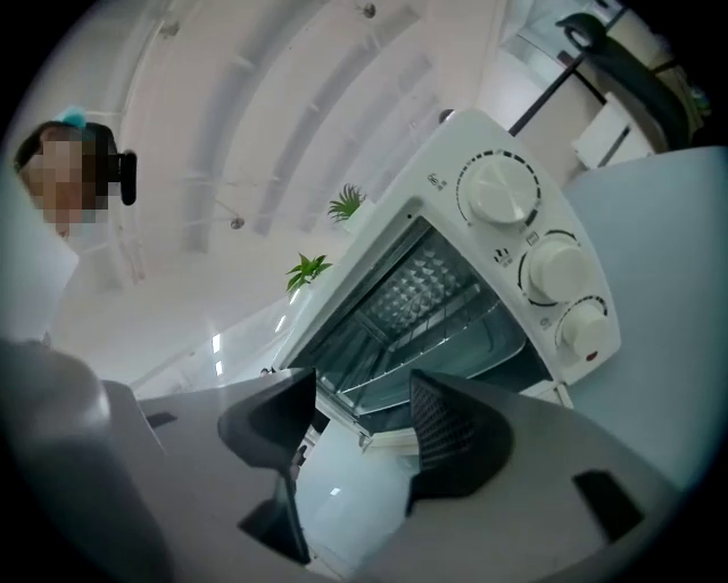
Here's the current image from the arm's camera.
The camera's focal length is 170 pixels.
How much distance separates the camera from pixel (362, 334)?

Estimated at 43.8 centimeters.

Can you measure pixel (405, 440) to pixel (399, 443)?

roughly 1.4 centimeters

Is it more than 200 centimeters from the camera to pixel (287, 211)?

yep

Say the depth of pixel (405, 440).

I'd estimate 21.6 centimeters.

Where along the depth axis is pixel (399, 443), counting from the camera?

Looks like 22.0 centimeters.

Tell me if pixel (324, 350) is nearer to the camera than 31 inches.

yep

